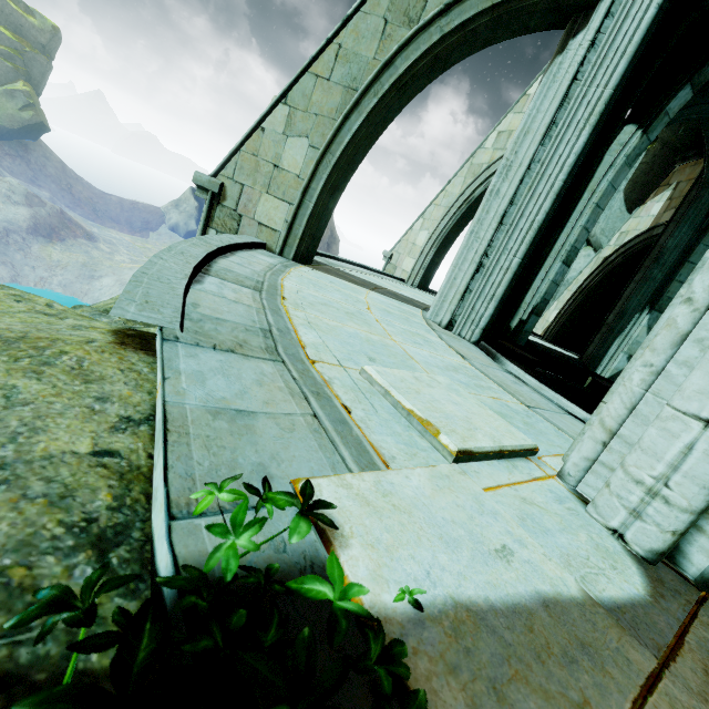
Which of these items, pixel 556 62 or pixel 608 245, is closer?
pixel 556 62

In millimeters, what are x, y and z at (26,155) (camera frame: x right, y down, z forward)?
(-44388, -26872, 47906)

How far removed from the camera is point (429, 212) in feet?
35.0

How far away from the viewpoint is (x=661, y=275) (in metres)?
8.52

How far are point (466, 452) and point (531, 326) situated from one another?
7.49 metres

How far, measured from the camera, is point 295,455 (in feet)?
3.91

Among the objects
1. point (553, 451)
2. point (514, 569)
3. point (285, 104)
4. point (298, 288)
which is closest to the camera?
point (514, 569)

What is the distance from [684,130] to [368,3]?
9161 mm

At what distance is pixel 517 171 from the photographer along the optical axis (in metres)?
4.62

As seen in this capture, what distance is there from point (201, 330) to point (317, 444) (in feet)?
3.08

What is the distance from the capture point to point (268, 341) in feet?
6.68

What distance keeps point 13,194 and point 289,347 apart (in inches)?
2033

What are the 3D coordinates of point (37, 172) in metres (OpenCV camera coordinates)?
(-43.31, -24.87, 48.38)

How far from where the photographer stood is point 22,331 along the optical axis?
128 cm

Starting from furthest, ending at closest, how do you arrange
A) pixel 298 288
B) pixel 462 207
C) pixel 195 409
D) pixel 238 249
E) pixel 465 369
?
pixel 462 207
pixel 238 249
pixel 298 288
pixel 465 369
pixel 195 409

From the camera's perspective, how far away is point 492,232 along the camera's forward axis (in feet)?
15.6

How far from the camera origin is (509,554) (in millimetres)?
1118

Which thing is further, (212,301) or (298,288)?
(298,288)

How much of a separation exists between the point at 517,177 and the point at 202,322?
4488mm

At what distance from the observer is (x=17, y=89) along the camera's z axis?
45500mm

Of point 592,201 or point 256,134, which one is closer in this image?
point 256,134

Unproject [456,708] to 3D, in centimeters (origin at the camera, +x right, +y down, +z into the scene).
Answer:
(19, 66, 66)

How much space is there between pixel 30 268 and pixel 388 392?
45533 mm
